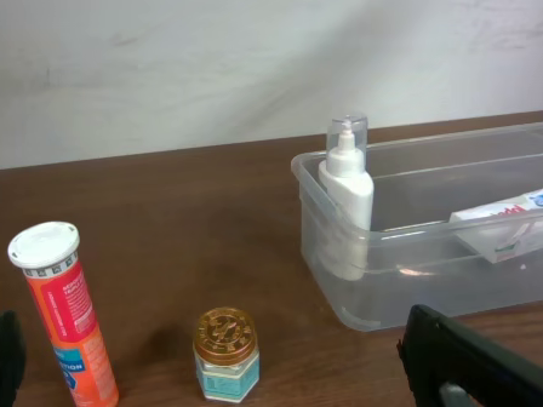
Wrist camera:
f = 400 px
State whether the gripper appears to the left or right of the toothpaste box at [502, 241] in the photo.
[A] right
[B] left
B
In the camera image, which side of the gripper is the white cap at [44, 244] on: left or right?
[A] right
[B] left
B
In image coordinates, must the white cap at [44, 244] move up or down to reach the small gold-lidded jar?
[A] down
[B] up
A
The small gold-lidded jar: which way does the white cap at [44, 244] have to move to get there, right or left?
[A] left
[B] right
B
